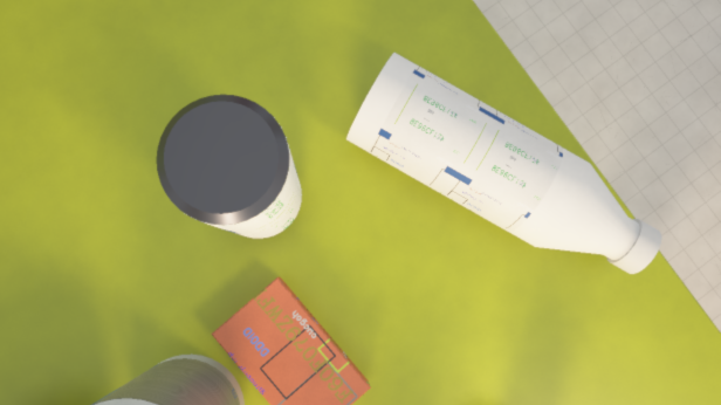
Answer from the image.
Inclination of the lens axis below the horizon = 83°
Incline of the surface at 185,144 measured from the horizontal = 0°
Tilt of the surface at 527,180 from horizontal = 12°
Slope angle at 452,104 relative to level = 23°
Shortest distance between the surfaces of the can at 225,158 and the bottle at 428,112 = 4 centimeters
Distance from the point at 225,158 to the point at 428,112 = 13 centimeters
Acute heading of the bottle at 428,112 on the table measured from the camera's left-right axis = 29°
